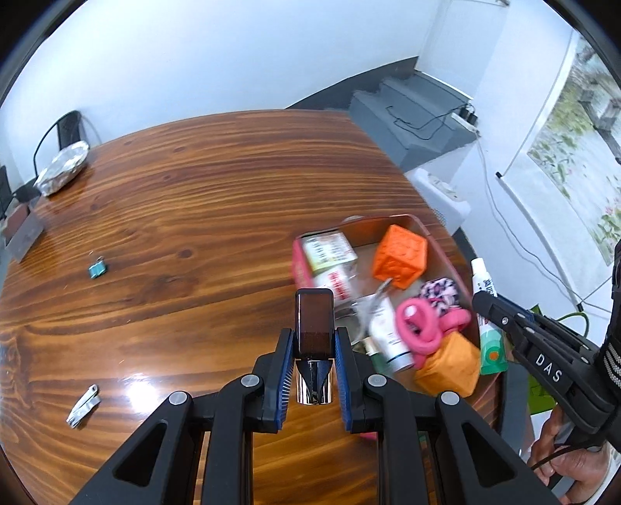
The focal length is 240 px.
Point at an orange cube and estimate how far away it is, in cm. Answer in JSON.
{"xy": [399, 258], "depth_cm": 26.3}
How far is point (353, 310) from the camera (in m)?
0.251
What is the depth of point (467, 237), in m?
1.195
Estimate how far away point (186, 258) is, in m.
0.280
